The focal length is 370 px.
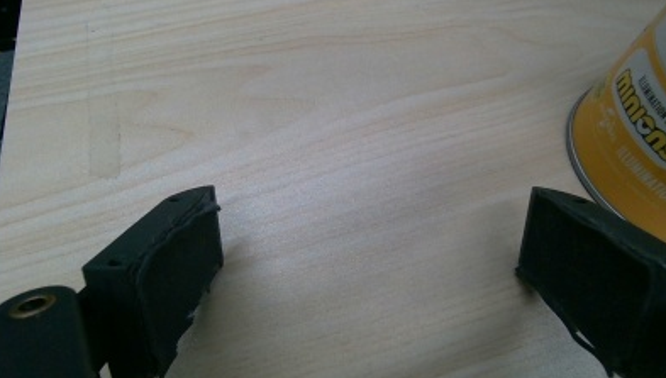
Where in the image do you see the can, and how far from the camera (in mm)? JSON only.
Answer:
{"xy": [643, 131], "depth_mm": 90}

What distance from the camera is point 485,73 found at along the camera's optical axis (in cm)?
13.5

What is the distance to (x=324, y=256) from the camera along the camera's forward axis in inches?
4.08

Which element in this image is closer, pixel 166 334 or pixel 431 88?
pixel 166 334

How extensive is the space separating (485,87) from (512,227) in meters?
0.055

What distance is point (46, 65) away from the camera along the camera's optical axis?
0.140 meters

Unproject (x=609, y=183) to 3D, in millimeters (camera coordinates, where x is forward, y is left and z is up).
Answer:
(104, -80, 1)

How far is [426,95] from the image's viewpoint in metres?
0.131

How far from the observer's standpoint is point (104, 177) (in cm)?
11.7

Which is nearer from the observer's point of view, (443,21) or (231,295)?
(231,295)

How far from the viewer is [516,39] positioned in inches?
5.66

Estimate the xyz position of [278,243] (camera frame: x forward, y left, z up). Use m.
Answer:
(0.106, 0.015, -0.016)

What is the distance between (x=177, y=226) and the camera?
0.072m

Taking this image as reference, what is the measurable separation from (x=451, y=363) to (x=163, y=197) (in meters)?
0.094

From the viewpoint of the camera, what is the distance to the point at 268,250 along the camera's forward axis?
10.5 centimetres

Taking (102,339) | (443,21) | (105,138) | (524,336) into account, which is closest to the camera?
(102,339)

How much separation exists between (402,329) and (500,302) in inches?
1.10

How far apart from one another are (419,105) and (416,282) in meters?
0.062
